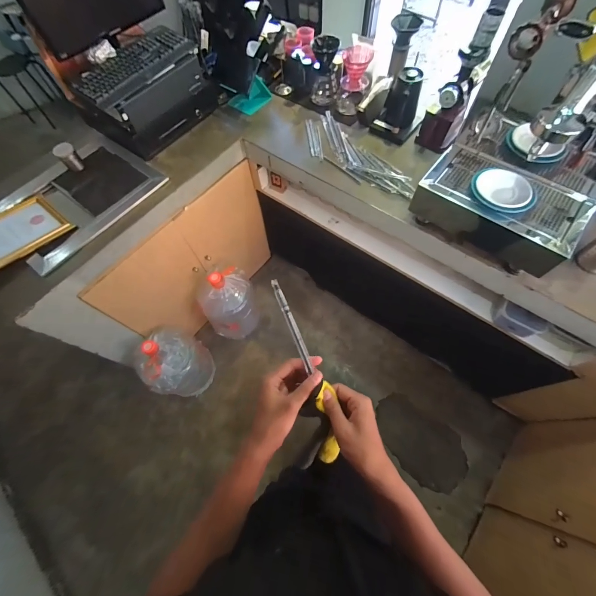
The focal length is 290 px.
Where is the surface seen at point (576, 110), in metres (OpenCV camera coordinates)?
(0.571, -0.383, 0.594)

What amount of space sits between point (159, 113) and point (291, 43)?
2.287ft

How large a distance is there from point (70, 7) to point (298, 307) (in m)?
1.506

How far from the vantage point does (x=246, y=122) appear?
124.2cm

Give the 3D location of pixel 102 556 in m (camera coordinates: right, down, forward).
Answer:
(-0.940, 1.245, 1.373)

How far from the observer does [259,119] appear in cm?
125.0

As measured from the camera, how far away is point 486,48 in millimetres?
845

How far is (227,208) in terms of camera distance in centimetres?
137.9

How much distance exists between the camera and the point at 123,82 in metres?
1.024

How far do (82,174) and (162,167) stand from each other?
0.322 m

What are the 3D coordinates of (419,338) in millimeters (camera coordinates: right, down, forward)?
(765, 257, 1816)

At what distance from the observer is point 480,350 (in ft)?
4.968

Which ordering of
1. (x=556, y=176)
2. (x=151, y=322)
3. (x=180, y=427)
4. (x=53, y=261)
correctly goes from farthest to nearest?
1. (x=180, y=427)
2. (x=151, y=322)
3. (x=53, y=261)
4. (x=556, y=176)

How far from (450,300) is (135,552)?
74.14 inches

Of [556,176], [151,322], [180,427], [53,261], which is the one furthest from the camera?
[180,427]

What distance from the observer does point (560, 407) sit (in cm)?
113.0

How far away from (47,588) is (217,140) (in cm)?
214.8

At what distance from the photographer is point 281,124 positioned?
1229mm

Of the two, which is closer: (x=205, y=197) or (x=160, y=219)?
(x=160, y=219)

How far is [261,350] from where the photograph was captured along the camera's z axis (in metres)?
1.776

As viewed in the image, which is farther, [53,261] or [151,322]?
[151,322]

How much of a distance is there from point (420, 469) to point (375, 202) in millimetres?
1298

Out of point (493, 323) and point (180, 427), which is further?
point (180, 427)
